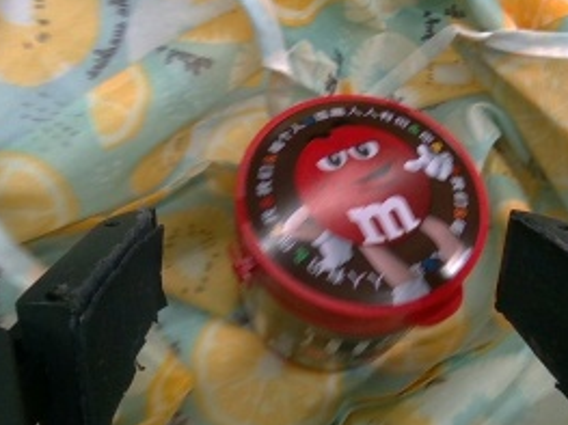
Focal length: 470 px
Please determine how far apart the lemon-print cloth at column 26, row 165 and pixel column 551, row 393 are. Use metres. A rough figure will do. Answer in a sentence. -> The lemon-print cloth at column 26, row 165 and pixel column 551, row 393 sit about 0.17m from each other.
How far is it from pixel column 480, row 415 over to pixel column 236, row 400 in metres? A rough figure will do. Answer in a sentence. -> Pixel column 236, row 400 lies at a distance from pixel column 480, row 415 of about 0.08m.
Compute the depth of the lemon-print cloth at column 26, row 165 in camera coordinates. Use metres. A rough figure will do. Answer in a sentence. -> The photo places the lemon-print cloth at column 26, row 165 at a depth of 0.13m.
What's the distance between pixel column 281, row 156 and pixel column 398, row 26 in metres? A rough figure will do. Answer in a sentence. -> Between pixel column 281, row 156 and pixel column 398, row 26, the distance is 0.09m.
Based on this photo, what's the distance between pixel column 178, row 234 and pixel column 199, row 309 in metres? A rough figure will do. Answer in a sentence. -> The 3D distance between pixel column 178, row 234 and pixel column 199, row 309 comes to 0.03m.
